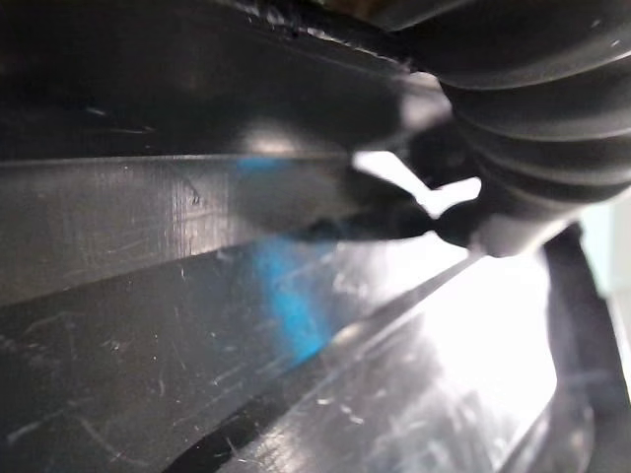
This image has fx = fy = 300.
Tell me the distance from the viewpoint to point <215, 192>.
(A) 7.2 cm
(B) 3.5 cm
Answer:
(A) 7.2 cm
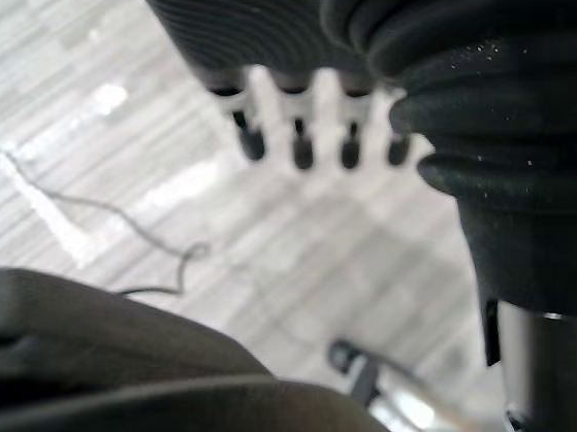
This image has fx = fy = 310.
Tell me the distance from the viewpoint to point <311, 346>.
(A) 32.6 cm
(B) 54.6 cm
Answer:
(B) 54.6 cm
